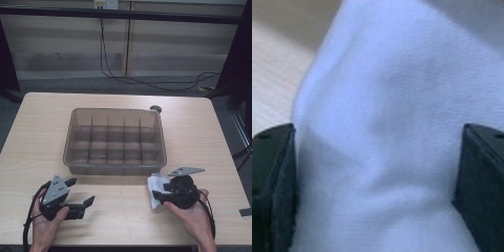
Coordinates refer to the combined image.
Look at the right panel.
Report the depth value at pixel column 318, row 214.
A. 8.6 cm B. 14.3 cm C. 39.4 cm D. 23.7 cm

A

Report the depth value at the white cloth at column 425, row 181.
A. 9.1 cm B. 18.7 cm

A

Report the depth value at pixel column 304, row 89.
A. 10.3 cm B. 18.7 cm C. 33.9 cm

A

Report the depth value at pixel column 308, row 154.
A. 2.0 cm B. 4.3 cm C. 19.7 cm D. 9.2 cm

D

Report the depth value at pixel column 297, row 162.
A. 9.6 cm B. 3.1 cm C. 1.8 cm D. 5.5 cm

A

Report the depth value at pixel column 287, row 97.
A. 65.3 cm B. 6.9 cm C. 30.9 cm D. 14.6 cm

D

